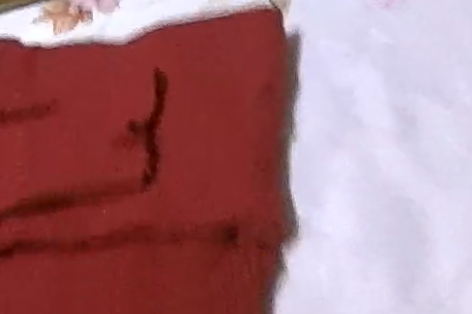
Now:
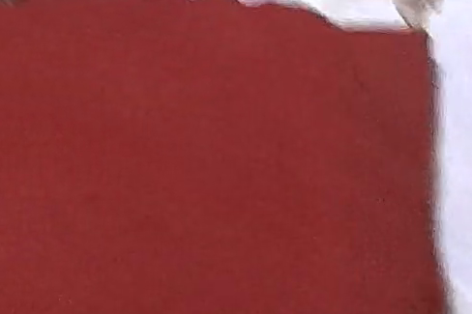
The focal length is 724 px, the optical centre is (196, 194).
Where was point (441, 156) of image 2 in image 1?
[295, 112]
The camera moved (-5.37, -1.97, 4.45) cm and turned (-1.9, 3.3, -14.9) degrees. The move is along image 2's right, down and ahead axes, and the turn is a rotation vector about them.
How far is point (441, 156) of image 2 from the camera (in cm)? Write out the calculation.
Match in image 1: (295, 112)
Lens distortion: too large to triangulate
Depth by eye ≈ 24.2 cm
